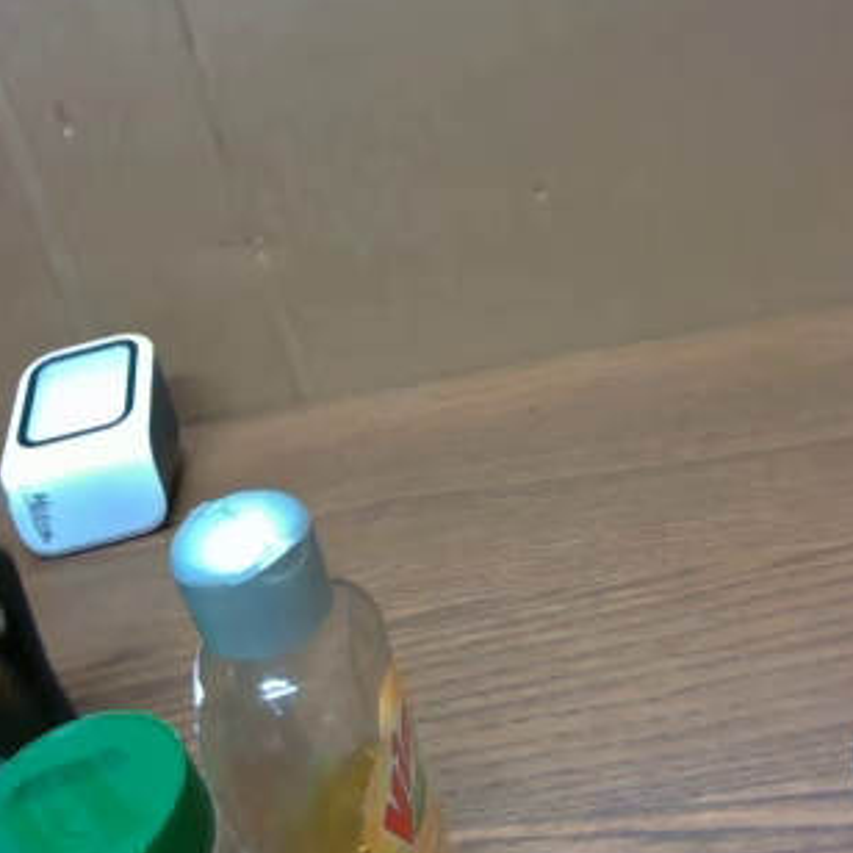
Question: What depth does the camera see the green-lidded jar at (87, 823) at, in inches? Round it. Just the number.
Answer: 9

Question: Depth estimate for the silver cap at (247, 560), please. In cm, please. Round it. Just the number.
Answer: 18

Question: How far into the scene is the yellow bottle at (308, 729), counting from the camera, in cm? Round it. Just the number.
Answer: 19

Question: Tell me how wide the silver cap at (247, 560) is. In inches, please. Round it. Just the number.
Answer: 1

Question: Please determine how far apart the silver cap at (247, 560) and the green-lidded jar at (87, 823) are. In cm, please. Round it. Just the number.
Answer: 11

